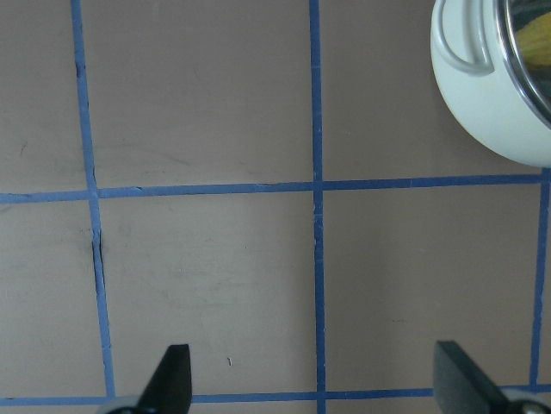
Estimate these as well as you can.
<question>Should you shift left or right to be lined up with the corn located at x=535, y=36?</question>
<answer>right</answer>
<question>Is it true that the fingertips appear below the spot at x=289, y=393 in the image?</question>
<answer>no</answer>
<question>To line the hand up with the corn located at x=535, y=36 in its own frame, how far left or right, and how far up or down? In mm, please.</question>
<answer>193mm to the right / 177mm up</answer>
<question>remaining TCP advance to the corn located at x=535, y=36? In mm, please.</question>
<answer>about 173mm</answer>
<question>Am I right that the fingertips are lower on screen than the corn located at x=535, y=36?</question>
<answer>yes</answer>
